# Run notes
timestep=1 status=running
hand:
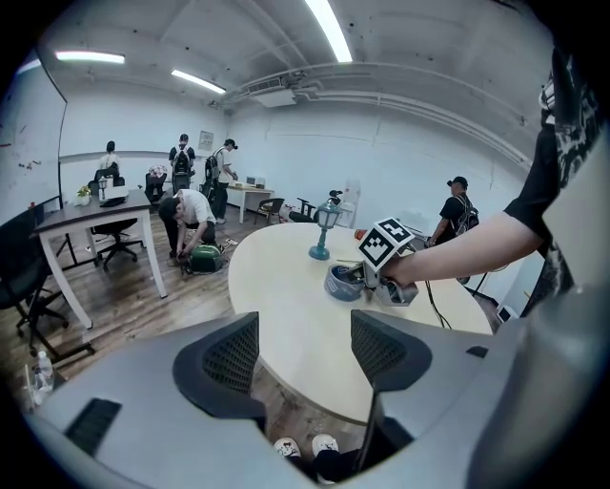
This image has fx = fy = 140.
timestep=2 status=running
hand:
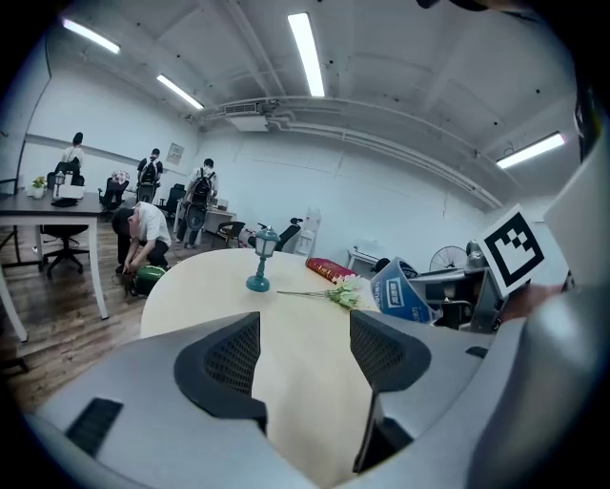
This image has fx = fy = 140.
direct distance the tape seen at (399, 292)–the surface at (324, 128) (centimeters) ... 323
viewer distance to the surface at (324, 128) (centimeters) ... 237
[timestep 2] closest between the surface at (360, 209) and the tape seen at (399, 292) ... tape seen at (399, 292)
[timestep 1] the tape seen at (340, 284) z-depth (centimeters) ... 30
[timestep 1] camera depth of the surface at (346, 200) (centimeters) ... 266
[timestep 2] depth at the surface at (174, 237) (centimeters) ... 238
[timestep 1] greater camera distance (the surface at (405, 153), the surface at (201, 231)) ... surface at (405, 153)
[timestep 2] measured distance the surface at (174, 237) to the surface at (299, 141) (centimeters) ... 350
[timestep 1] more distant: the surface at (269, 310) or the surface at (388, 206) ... surface at (388, 206)
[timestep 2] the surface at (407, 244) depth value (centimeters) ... 266
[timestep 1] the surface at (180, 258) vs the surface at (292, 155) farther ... surface at (292, 155)
